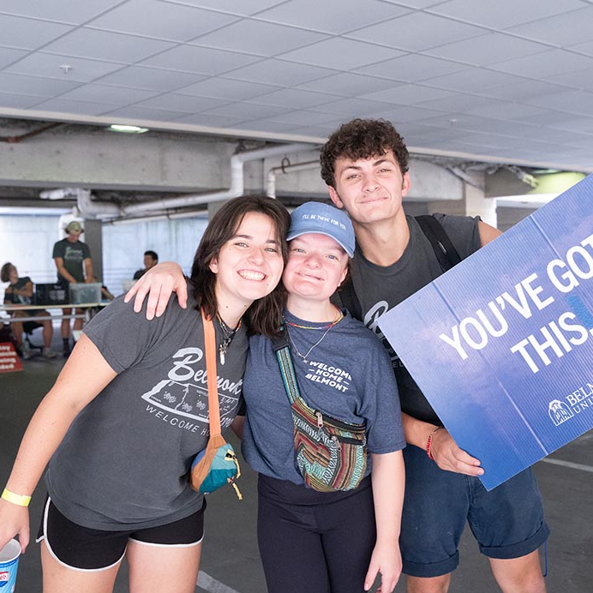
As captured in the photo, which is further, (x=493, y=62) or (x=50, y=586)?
(x=493, y=62)

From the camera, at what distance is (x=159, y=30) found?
207 inches

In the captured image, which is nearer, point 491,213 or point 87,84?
point 87,84

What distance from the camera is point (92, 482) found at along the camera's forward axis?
1.76 m

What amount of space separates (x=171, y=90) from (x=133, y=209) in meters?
11.0

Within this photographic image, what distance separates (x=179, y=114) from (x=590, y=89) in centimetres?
463

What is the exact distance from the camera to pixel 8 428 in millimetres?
6173

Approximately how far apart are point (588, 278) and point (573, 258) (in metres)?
0.06

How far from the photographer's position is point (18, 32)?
5.24 meters

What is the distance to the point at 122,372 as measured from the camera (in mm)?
1712

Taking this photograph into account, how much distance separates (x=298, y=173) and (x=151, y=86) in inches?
248

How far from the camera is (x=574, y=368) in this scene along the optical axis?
167 cm

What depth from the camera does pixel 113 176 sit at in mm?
10687

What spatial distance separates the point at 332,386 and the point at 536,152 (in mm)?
11607

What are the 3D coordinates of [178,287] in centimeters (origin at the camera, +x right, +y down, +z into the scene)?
(-29, -2, 176)

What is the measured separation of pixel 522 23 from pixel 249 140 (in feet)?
22.6

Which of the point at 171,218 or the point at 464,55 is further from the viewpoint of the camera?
the point at 171,218

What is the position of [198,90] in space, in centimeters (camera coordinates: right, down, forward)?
(-100, -211, 726)

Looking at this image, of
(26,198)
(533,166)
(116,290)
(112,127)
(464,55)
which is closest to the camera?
(464,55)

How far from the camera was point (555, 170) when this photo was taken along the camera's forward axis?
14.7 m

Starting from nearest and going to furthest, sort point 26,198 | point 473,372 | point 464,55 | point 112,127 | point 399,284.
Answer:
point 473,372 → point 399,284 → point 464,55 → point 112,127 → point 26,198

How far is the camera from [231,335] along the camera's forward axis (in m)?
1.82

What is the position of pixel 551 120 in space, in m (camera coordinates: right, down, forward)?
(3.34, -2.31, 9.22)
